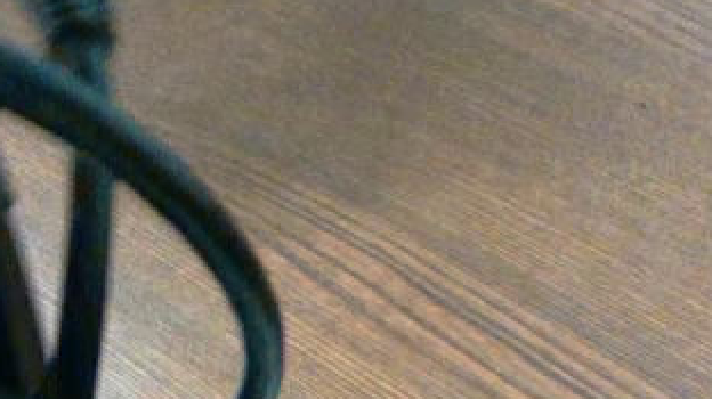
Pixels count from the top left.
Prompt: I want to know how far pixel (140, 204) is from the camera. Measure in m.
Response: 0.342m

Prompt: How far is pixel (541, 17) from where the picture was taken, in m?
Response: 0.343m

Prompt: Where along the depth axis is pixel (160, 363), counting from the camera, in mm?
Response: 311mm

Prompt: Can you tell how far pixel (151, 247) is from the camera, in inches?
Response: 13.1in

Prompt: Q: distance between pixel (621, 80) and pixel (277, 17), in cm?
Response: 16.3cm

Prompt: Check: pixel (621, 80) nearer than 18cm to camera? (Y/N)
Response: N

